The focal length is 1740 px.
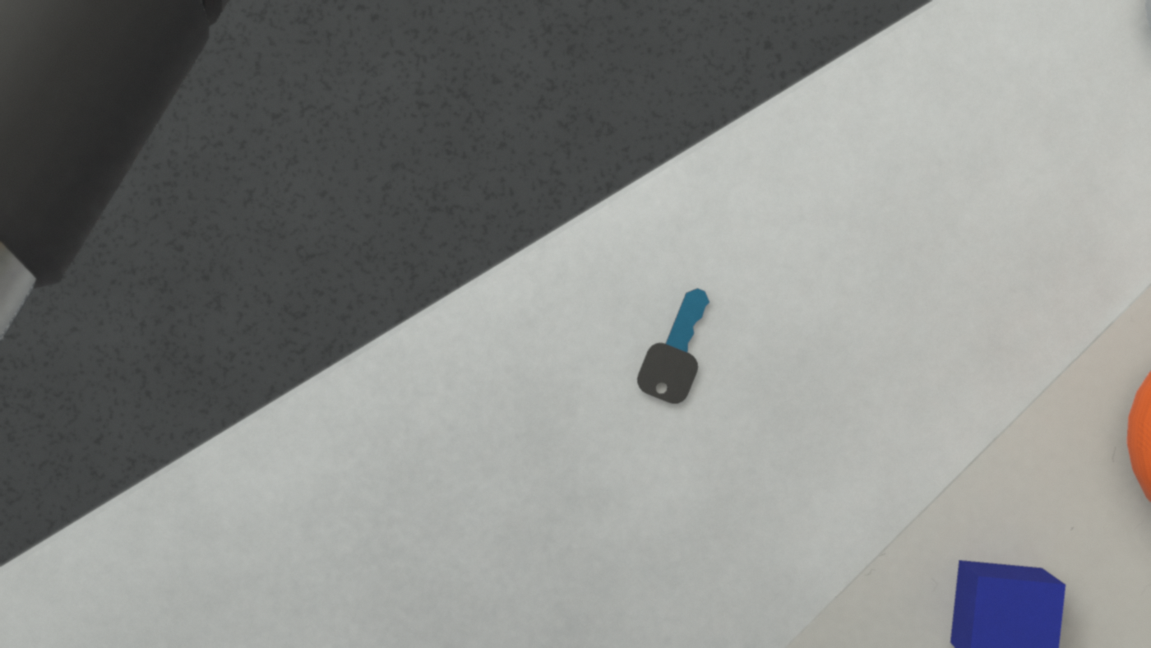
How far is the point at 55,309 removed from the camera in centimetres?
129.7

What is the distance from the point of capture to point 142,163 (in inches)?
50.86

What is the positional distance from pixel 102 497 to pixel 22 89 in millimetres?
1121

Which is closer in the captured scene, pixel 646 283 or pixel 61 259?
pixel 61 259

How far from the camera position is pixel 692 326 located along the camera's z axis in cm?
59.7

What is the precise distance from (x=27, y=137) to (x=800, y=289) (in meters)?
0.397

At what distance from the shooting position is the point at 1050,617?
1.883 feet

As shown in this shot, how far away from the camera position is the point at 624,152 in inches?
50.87

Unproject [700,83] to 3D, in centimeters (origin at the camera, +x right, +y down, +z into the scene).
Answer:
(9.3, -17.8, 129.0)

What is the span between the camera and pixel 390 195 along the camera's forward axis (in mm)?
1293

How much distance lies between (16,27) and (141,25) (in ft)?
0.066

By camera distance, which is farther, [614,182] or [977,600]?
[614,182]

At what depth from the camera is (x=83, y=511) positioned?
130.5cm

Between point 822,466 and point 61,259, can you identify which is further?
point 822,466

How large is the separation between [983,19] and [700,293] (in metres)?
0.135

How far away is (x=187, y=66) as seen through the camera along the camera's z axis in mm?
263

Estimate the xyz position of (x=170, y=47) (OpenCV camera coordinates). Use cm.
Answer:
(-5.9, -4.0, 25.3)
